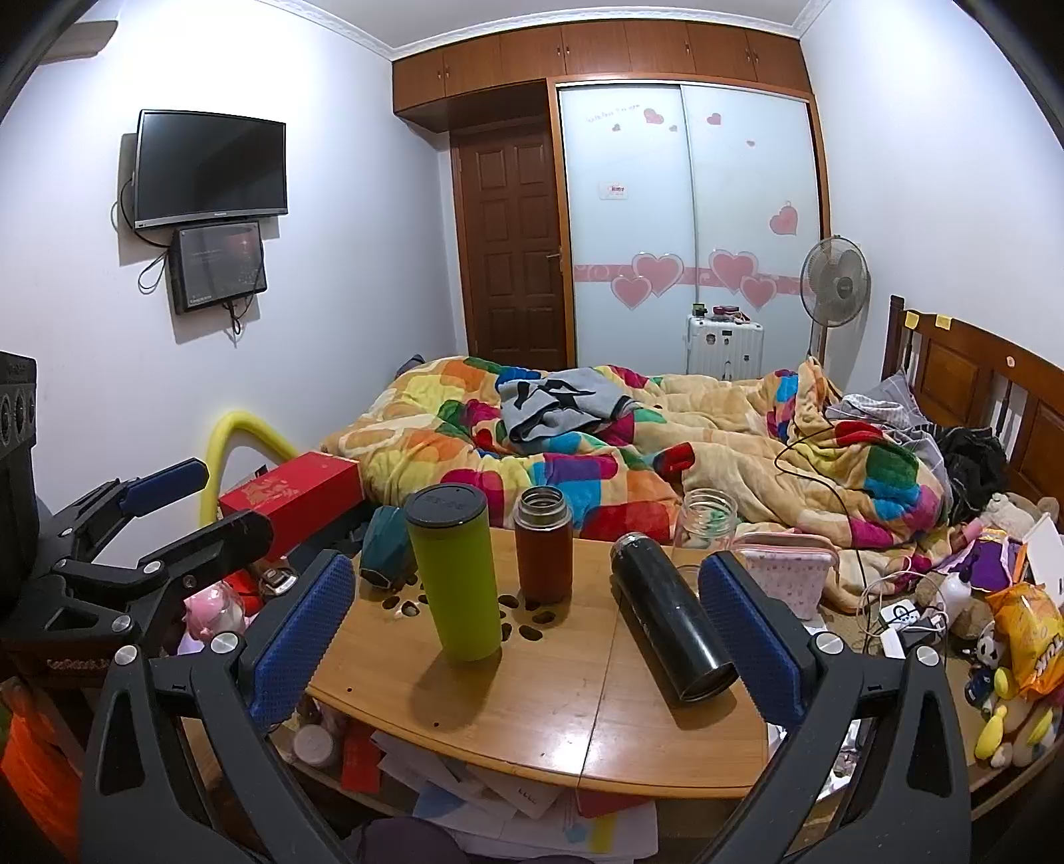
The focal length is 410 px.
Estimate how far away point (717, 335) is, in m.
1.67
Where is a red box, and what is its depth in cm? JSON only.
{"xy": [304, 493], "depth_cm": 67.2}
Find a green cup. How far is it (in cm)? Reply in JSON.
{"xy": [449, 514], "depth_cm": 29.3}
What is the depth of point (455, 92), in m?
1.76
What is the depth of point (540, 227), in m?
2.65
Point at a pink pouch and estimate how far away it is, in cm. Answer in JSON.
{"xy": [789, 565], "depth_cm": 51.7}
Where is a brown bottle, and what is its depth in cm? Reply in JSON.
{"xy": [540, 514], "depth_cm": 39.0}
